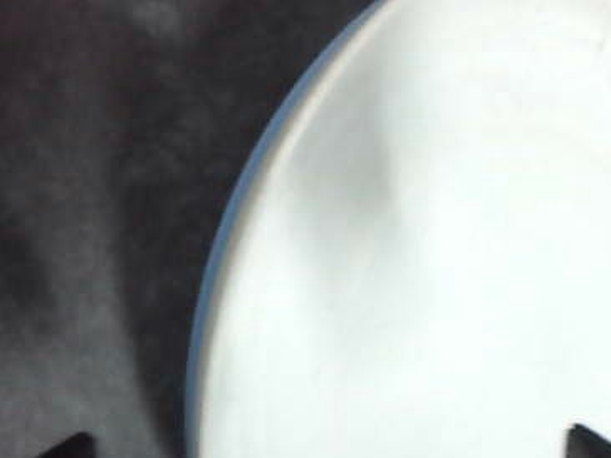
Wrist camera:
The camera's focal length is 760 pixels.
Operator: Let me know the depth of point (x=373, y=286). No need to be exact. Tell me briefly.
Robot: It's roughly 7 inches from the lens.
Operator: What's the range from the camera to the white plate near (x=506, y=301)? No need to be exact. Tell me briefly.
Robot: About 8 inches.
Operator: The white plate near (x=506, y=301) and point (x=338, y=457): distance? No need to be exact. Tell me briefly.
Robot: About 2 inches, straight-line.
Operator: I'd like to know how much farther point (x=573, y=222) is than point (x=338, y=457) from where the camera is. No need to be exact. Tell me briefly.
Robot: It's 1 inch deeper.
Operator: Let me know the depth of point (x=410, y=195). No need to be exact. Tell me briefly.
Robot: Looks like 7 inches.
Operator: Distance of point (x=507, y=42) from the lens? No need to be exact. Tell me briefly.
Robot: Estimated at 7 inches.
